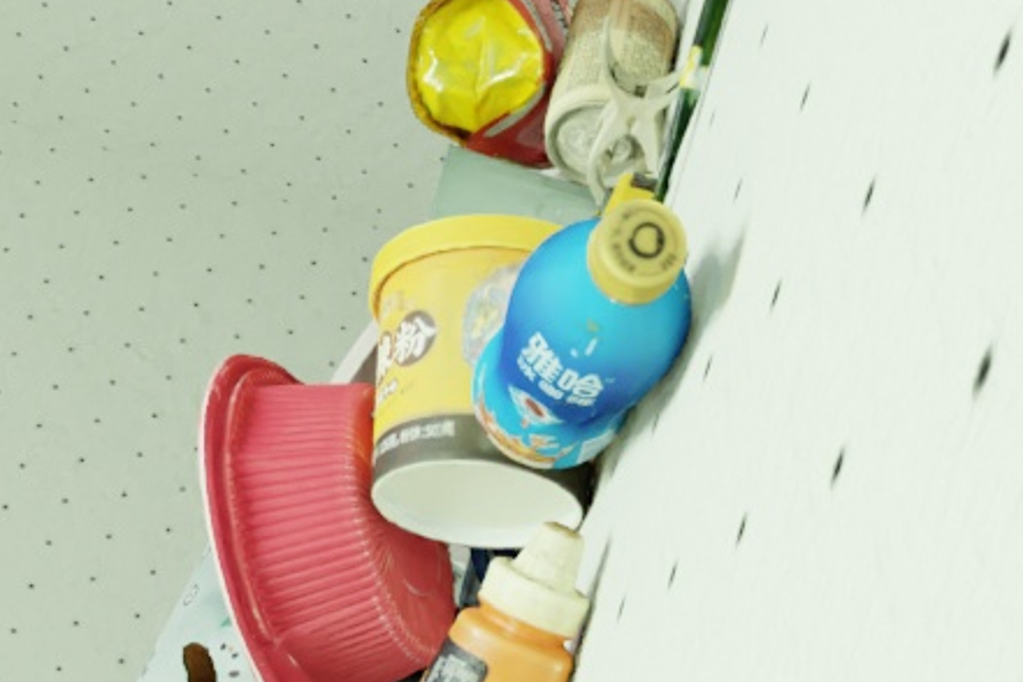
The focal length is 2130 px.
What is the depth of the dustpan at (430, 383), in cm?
123.8
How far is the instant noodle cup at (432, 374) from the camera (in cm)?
94.2
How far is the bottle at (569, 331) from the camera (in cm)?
77.8
